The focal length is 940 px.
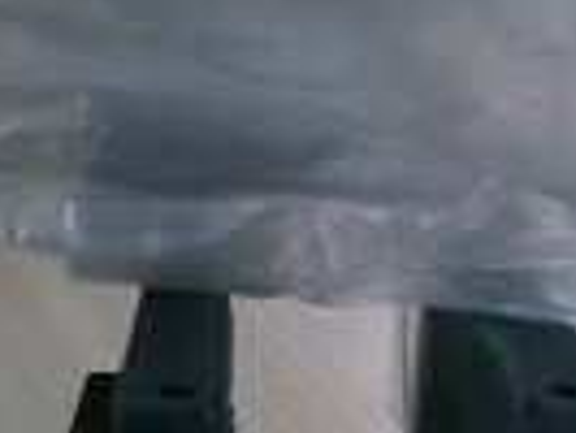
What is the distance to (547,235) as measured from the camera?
98 millimetres

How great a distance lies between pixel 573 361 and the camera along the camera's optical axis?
0.272 feet

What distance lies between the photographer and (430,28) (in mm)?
117

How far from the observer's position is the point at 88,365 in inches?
10.94

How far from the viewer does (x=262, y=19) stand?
11.7 centimetres

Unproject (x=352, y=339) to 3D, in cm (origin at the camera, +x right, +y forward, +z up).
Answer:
(1.9, 27.7, -3.6)

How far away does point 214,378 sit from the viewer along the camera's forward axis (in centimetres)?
8.1

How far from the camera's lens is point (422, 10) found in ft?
0.38

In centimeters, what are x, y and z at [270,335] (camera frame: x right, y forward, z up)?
(-0.5, 27.8, -3.5)

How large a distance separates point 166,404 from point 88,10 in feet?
0.20

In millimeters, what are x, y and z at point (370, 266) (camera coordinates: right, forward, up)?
(8, 97, -5)

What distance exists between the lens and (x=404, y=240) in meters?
0.10

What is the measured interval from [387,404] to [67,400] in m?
0.10

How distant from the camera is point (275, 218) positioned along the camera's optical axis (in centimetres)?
9.8
